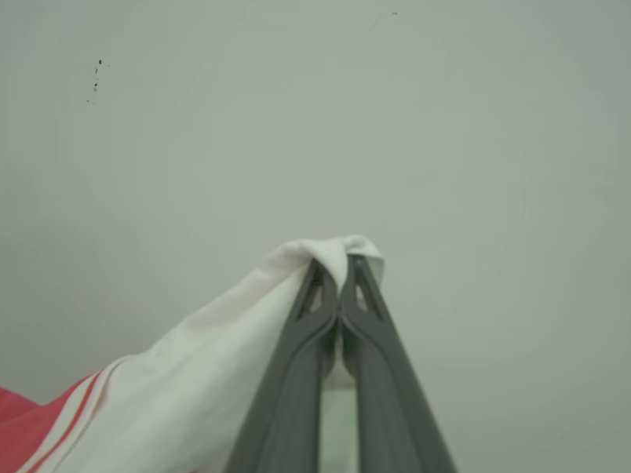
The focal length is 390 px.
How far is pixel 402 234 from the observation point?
397mm

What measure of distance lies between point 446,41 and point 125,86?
1.131 feet

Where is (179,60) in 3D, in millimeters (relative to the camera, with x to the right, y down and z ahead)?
(-146, -189, 418)

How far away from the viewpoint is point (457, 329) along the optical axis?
0.40 meters

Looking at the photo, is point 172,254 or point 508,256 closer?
point 508,256

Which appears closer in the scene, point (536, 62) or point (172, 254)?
point (536, 62)

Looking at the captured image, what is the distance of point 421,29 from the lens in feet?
1.22

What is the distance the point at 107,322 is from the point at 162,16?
1.152 ft

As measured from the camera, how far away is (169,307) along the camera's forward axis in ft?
1.47

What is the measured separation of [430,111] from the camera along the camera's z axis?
0.38 m

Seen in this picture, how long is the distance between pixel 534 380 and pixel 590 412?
7.0 centimetres

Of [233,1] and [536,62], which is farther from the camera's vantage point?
[233,1]

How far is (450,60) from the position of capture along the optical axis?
370mm

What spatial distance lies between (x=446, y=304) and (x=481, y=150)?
6.37 inches

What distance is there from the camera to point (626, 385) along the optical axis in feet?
1.22

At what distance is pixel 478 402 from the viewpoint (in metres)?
0.40

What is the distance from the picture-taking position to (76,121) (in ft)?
1.46

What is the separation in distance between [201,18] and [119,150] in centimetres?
16.9

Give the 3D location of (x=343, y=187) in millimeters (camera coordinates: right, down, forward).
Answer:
(29, -52, 403)

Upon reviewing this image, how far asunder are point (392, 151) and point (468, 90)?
0.10m

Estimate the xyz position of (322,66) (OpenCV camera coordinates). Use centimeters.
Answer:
(0.7, -17.5, 39.3)
